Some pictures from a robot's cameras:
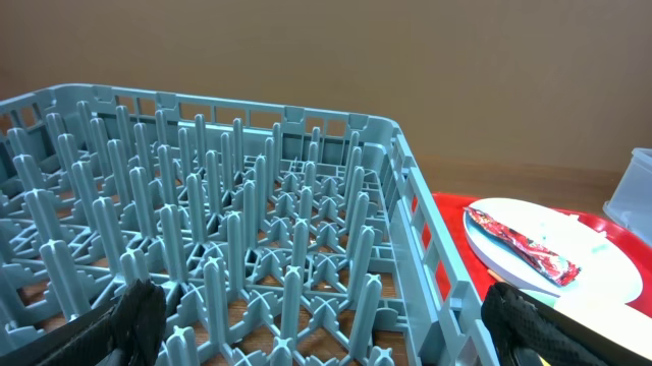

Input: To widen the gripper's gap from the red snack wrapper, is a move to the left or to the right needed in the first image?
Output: left
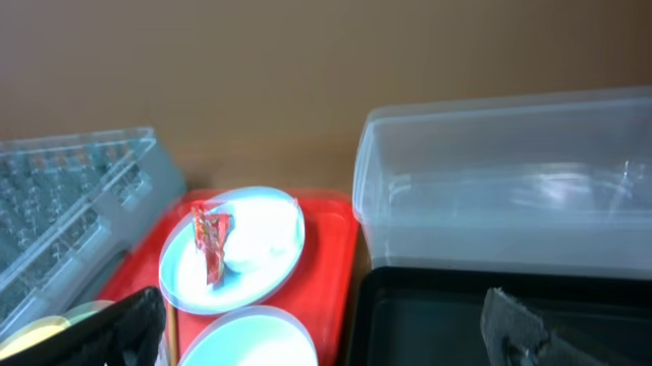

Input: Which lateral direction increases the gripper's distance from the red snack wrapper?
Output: right
